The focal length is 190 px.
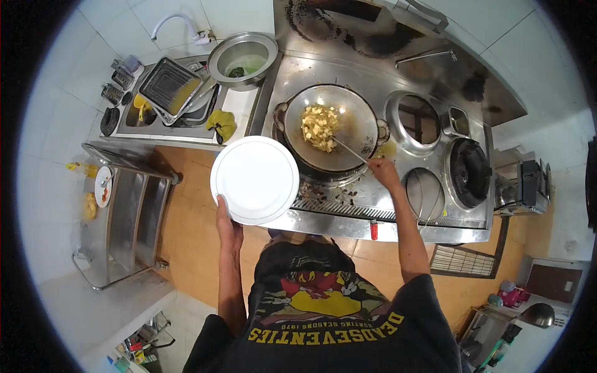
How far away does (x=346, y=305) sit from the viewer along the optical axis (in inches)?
11.36

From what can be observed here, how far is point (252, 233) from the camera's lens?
1442 mm

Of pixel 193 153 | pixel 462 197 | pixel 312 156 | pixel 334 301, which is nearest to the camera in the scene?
pixel 334 301

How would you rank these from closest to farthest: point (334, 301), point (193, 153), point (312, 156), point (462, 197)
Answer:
point (334, 301)
point (312, 156)
point (462, 197)
point (193, 153)

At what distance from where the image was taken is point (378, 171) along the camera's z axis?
1.677 feet

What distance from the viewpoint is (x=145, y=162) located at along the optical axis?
3.363 feet

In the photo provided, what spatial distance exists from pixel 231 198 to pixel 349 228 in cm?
40.2

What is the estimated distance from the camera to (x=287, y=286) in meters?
0.36

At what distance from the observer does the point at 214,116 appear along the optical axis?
2.317 ft

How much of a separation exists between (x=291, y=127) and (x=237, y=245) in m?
0.41

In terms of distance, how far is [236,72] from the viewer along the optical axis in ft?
2.30

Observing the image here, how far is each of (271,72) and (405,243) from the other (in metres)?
0.75

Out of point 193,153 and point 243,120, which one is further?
point 193,153

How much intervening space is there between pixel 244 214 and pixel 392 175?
0.40 meters

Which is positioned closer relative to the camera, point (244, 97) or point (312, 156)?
point (312, 156)

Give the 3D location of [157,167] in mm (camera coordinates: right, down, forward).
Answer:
(-1144, -140, 1098)

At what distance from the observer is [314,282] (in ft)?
1.25

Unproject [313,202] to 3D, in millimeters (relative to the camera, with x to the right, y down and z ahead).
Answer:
(15, 60, 691)

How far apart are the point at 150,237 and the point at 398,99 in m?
1.81

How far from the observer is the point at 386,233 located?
26.68 inches

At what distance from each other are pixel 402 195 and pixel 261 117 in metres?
0.56

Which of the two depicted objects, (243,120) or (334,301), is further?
(243,120)

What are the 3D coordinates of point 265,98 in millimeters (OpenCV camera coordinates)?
(-173, -338, 673)
